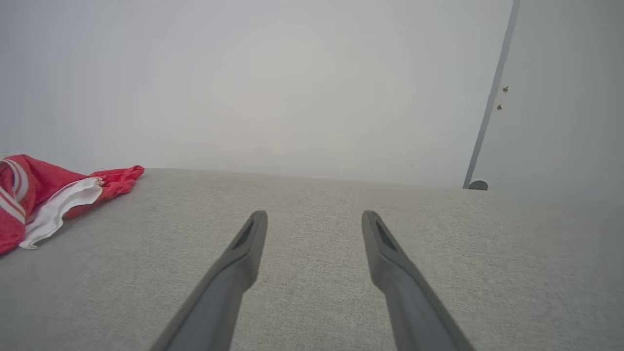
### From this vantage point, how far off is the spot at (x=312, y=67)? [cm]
51.6 cm

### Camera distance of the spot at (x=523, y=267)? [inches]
9.0 in

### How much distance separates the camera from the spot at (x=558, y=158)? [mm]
504 mm

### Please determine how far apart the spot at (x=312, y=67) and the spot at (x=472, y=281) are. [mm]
470 mm

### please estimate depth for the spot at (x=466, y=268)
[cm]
23.2 cm

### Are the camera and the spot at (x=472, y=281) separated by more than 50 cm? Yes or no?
No

